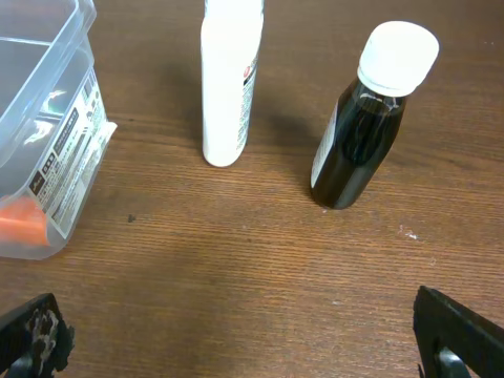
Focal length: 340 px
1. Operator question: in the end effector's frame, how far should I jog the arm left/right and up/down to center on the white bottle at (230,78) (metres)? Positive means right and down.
[0.003, -0.049]
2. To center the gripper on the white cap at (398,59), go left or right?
right
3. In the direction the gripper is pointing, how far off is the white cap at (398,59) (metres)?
0.088
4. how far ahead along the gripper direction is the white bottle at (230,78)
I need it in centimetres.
12.0
